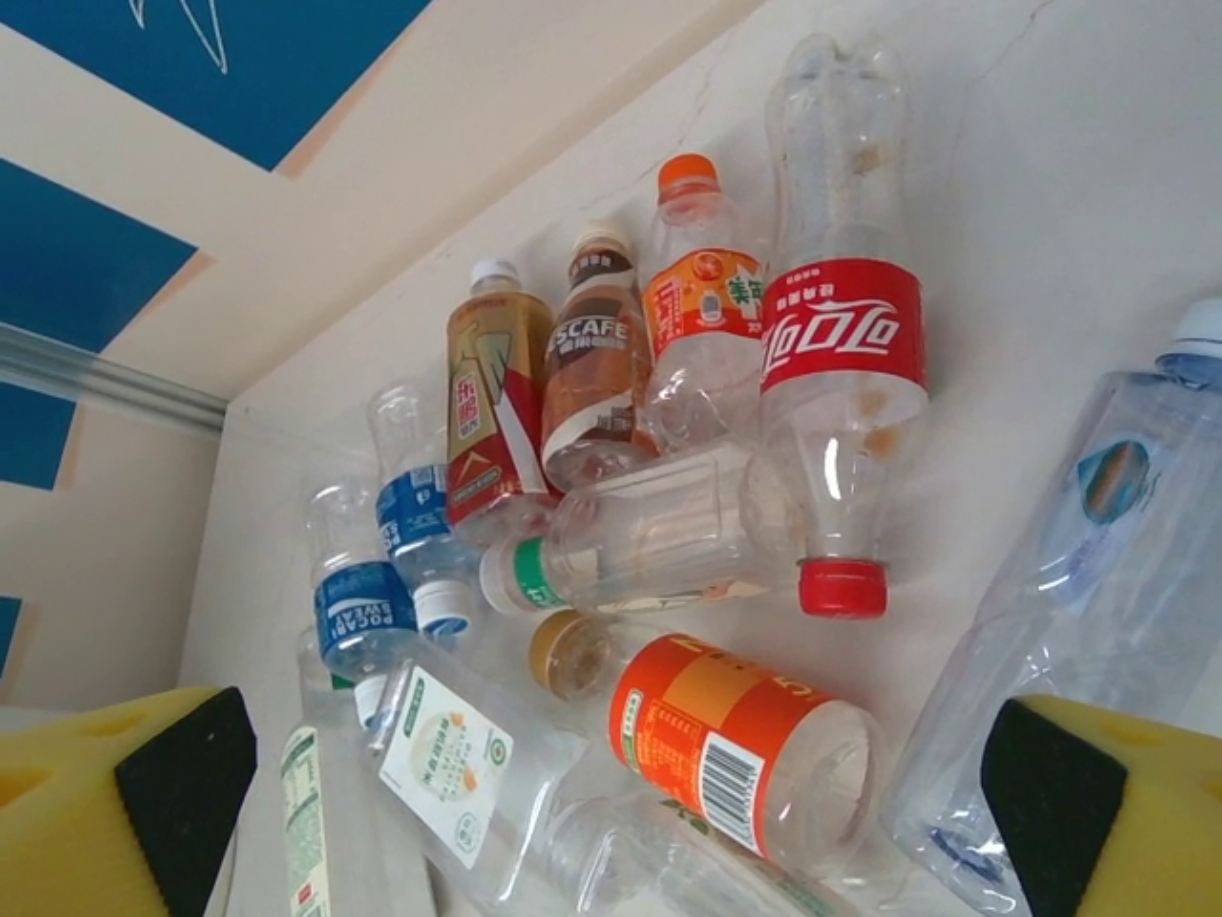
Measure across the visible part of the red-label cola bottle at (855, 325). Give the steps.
Real size ≈ 5.7 cm
Edges: (764, 324), (922, 327)
Size in pixels = √((922 - 764)² + (327 - 324)²) = 158 px
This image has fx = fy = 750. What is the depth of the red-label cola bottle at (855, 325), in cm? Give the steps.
Depth = focal length × real size / size in pixels = 750 × 5.7 / 158 = 27.1 cm
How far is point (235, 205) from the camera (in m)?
0.573
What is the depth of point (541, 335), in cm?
41.9
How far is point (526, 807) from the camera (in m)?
0.315
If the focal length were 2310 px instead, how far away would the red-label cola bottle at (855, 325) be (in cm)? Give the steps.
Depth = focal length × real size / size in pixels = 2310 × 5.7 / 158 = 83.3 cm
